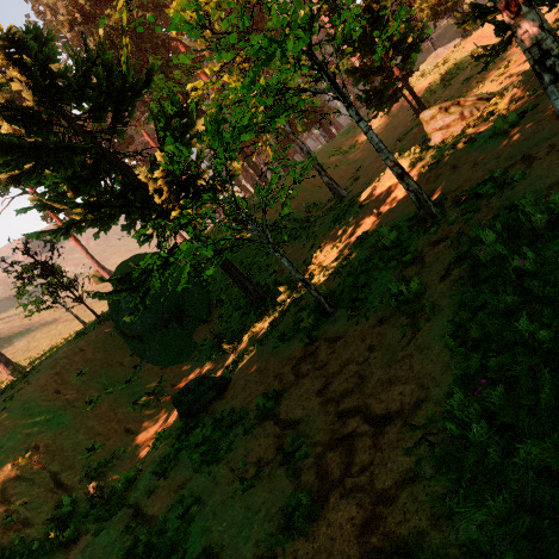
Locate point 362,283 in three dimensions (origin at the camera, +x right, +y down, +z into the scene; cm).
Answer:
(202, 9, 896)

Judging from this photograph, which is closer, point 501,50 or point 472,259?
point 472,259

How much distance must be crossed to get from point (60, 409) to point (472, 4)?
61.7ft

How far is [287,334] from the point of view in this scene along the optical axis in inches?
385

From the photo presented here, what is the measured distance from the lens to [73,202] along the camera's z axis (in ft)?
41.0

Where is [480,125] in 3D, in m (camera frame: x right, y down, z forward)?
(6.52, -4.96, 11.73)

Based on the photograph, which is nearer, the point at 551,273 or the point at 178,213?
the point at 551,273

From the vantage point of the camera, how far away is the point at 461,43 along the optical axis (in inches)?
1106

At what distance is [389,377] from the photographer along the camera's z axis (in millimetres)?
5746

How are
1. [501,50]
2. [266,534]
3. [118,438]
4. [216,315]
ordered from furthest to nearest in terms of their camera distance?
1. [216,315]
2. [118,438]
3. [501,50]
4. [266,534]

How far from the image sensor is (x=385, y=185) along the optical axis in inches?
533

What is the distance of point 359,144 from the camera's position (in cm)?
3064

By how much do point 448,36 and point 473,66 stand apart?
39.6 meters

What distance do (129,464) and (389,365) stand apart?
10.1m

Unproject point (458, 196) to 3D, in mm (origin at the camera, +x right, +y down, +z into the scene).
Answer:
(4219, -1957, 8589)

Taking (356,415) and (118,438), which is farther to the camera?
(118,438)

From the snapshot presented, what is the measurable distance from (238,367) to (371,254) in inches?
200

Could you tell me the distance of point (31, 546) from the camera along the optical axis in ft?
32.8

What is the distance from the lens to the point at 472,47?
26.2 meters

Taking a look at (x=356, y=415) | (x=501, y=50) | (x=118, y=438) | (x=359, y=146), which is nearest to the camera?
(x=356, y=415)

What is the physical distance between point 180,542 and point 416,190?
8.00m

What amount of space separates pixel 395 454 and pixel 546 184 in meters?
5.20

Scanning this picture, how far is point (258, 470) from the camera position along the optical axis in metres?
6.18
